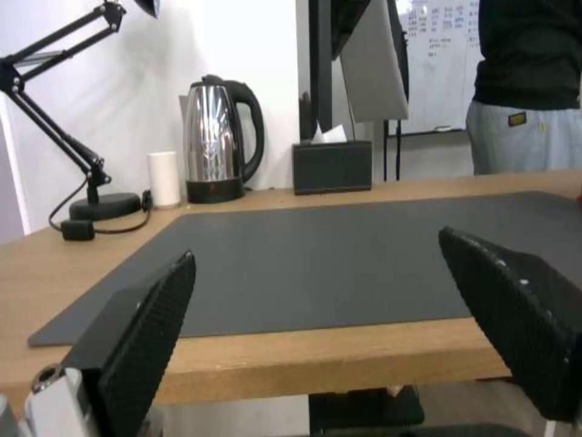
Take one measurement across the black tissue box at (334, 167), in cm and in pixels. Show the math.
Physical span: about 19.7 cm
Endpoints: (293, 169), (371, 166)
Apparent span = sqrt((371 - 293)^2 + (169 - 166)^2) = 78 px
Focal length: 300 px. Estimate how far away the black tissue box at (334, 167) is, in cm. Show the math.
Distance from the camera = focal length * physical span / apparent span = 300 * 19.7 / 78 = 75.8 cm
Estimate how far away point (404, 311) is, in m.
0.255
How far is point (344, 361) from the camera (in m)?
0.206
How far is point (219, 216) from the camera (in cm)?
59.7
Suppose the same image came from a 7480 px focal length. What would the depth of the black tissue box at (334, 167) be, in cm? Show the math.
Distance from the camera = focal length * physical span / apparent span = 7480 * 19.7 / 78 = 1889.2 cm
